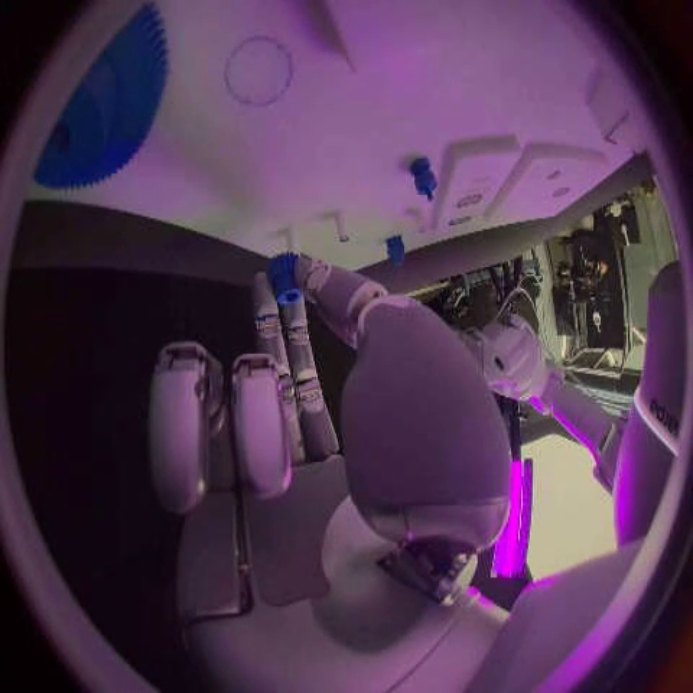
- the point at [280, 158] distance to camera: 77 mm
- the point at [249, 160] vs the point at [454, 224] closest: The point at [249, 160]
- spatial distance the point at [249, 160] to the point at [454, 224]: 210 mm
